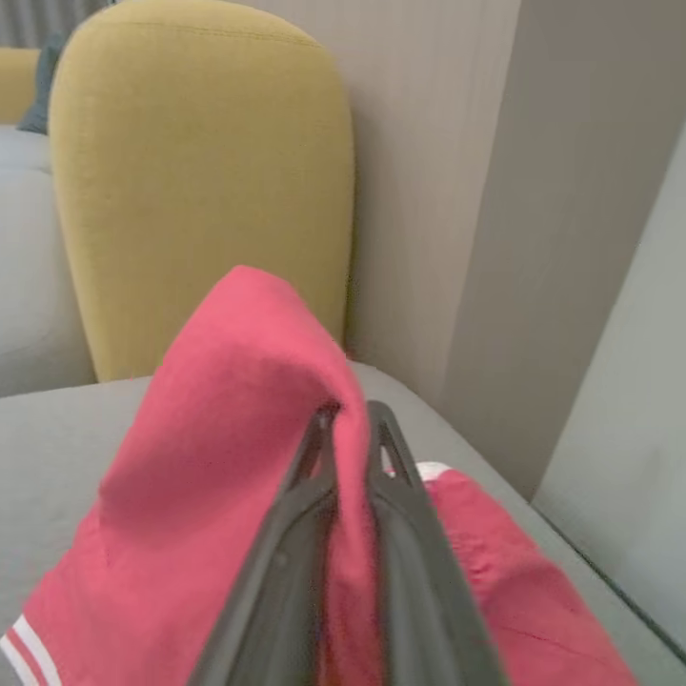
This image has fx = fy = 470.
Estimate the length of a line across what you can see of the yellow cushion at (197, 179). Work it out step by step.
Actual span ≈ 29.5 cm
Opposite edges: (58, 199), (353, 157)
Span in pixels = sqrt((353 - 58)^2 + (199 - 157)^2) = 298 px
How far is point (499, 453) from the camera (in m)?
0.56
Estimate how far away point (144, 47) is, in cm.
39.6
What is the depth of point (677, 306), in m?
0.44
